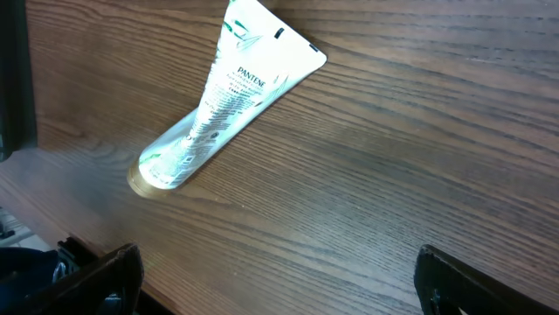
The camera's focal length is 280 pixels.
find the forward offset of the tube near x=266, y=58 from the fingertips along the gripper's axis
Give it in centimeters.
13.0 cm
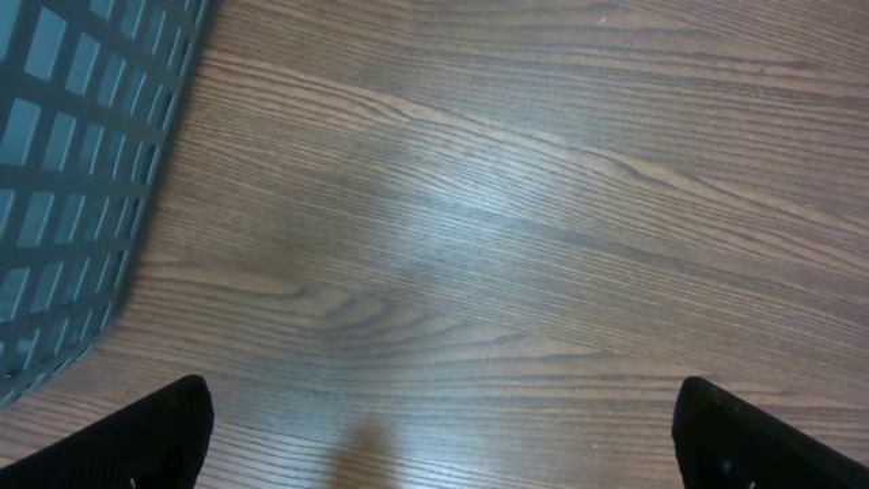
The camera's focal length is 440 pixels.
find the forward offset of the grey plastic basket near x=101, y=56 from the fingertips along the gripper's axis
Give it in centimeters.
14.8 cm
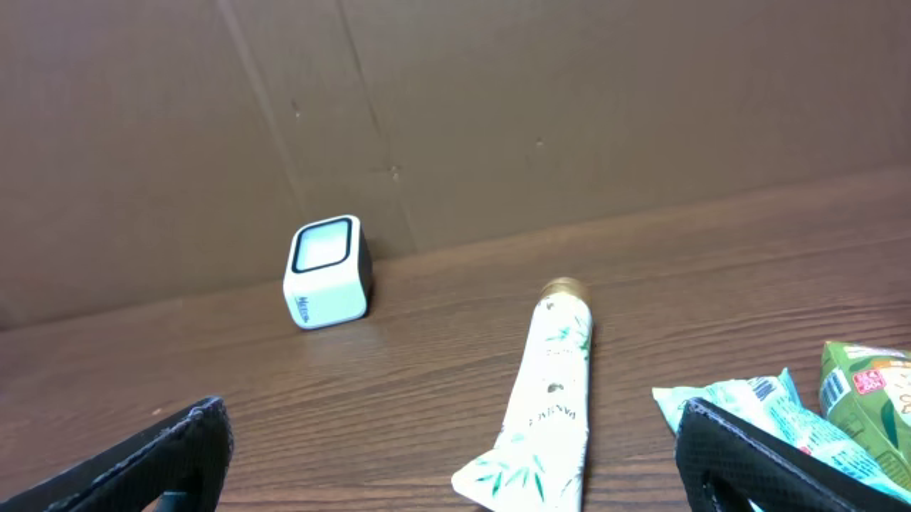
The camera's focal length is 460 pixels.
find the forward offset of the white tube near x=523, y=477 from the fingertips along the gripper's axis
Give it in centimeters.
11.2 cm
